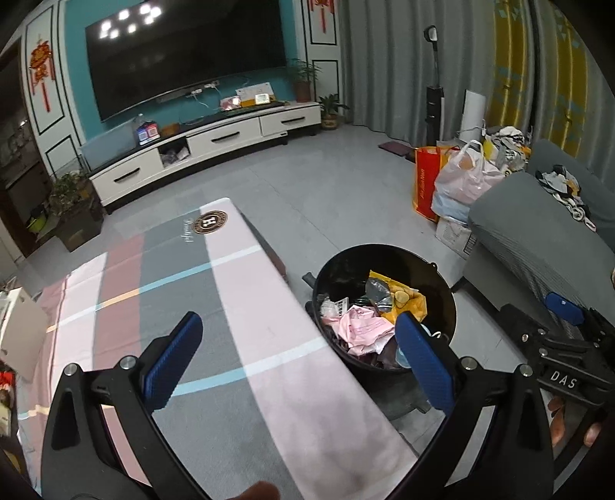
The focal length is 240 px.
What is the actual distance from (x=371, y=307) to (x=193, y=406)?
0.288 m

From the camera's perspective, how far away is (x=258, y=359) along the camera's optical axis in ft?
0.894

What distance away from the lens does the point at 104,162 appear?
125.4 centimetres

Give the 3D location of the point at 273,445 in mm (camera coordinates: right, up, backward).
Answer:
(-27, -218, -192)

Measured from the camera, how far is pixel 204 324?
31.3cm

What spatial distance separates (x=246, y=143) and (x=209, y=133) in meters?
0.331

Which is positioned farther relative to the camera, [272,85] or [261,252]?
[272,85]

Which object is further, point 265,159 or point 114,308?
point 265,159

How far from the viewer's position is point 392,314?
30.7cm

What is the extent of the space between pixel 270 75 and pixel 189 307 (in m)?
2.147

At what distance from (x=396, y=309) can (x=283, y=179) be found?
1293mm

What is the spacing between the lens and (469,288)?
763mm

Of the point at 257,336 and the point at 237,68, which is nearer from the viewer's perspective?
the point at 257,336

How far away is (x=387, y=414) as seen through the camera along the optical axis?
1.066ft

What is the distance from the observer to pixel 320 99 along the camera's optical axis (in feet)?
6.655

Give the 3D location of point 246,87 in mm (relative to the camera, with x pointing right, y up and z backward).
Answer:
(-450, 1390, -1687)

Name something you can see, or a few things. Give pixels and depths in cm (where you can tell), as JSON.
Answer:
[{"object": "red bag", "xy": [425, 185], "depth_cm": 100.1}, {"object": "yellow snack packet", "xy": [404, 302], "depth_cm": 33.0}, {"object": "crumpled pink plastic bag", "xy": [361, 331], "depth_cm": 27.8}, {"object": "low table", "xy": [173, 269], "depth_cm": 39.6}, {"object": "TV cabinet", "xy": [208, 142], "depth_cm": 158.8}, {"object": "grey sofa", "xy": [538, 246]}]

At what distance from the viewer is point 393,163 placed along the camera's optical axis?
1.581m
